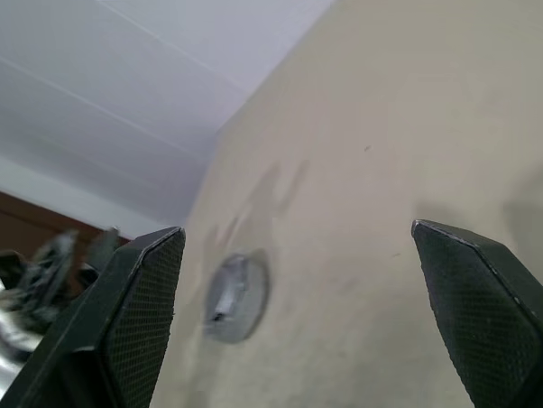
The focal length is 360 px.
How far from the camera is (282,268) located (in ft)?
1.18

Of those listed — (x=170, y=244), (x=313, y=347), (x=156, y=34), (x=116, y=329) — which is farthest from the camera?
(x=156, y=34)

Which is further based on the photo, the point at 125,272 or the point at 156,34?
the point at 156,34

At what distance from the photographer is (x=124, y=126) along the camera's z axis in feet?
3.22

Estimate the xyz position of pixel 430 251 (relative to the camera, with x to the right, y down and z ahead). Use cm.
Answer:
(4.3, 1.3, 9.5)

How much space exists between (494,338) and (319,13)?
0.67 meters

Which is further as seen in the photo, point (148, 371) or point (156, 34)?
point (156, 34)

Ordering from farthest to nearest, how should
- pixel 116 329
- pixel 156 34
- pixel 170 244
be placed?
pixel 156 34 → pixel 170 244 → pixel 116 329

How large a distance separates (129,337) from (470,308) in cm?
7.0

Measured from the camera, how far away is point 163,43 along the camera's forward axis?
2.565 ft

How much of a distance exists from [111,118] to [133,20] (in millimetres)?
307

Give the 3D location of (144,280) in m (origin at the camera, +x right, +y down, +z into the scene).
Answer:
(-0.026, 0.016, 0.073)

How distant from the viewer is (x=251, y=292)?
0.39 metres

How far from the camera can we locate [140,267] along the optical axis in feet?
0.24

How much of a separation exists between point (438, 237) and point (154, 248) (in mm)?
70

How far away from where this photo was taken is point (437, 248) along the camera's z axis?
92mm

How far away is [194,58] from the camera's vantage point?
2.614 ft

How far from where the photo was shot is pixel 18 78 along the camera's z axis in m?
0.93

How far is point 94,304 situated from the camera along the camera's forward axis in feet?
0.21

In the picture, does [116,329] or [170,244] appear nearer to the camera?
[116,329]

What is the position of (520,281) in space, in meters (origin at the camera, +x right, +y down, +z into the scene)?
(0.048, 0.015, 0.068)

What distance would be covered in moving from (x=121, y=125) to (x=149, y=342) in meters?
1.02

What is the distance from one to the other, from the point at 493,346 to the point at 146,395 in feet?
0.23
